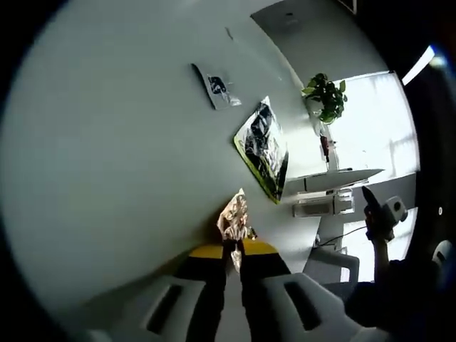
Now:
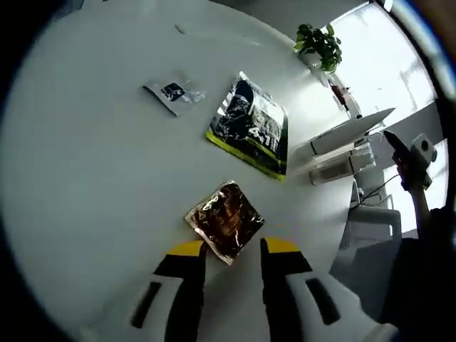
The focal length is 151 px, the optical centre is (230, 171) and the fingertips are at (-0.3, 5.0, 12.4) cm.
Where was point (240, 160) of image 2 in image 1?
[252, 175]
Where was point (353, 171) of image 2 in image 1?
[333, 212]
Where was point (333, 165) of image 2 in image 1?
[315, 203]
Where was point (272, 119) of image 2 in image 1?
[279, 148]
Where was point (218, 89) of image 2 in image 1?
[249, 103]
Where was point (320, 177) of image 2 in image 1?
[303, 211]
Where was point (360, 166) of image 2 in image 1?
[340, 209]
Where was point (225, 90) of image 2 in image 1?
[253, 107]
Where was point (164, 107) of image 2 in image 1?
[206, 95]
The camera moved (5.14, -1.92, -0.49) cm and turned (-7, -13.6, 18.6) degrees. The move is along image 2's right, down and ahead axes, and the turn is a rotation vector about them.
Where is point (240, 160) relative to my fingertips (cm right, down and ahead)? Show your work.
Match in image 1: (252, 175)
Lens distortion: small
Corrected for the turn = (252, 175) rotated by (7, 13.6, -18.6) degrees = (287, 143)
Disparity in x = 287 − 240 = 47 px
Pixels from centre = 287 − 230 = 57 px
Depth = (focal length × move right − pixels from centre × move ahead) ÷ disparity = (151 × 5.14 − 57 × (-0.49)) ÷ 47 = (776.14 − (-27.93)) ÷ 47 = 804.07 ÷ 47 = 17.1 cm
Right of the camera = (x − centre x) × depth ÷ focal length = (240 − 230) × 17.1 ÷ 151 = 1.1 cm
Down from the camera = (y − centre y) × depth ÷ focal length = (160 − 171) × 17.1 ÷ 151 = -1.2 cm
Offset = (right, down, depth) − fingertips = (1.1, -1.2, 17.1) − (-0.3, 5.0, 12.4) = (1.4, -6.2, 4.7) cm
Would the fingertips close on that exact spot? no
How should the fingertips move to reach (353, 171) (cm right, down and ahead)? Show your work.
Match in image 1: (333, 212)
Lens distortion: large, but it has little effect on this depth
Corrected for the turn = (333, 212) rotated by (7, 13.6, -18.6) degrees = (402, 151)
Disparity in x = 402 − 353 = 49 px
Pixels from centre = 402 − 230 = 172 px
Depth = (focal length × move right − pixels from centre × move ahead) ÷ disparity = (151 × 5.14 − 172 × (-0.49)) ÷ 49 = (776.14 − (-84.28)) ÷ 49 = 860.42 ÷ 49 = 17.6 cm
Right of the camera ≈ 18.9 cm
Down from the camera ≈ 0.0 cm
Offset = (right, down, depth) − fingertips = (18.9, 0.0, 17.6) − (-0.3, 5.0, 12.4) = (19.2, -5.0, 5.2) cm
Would the fingertips close on that exact spot? no
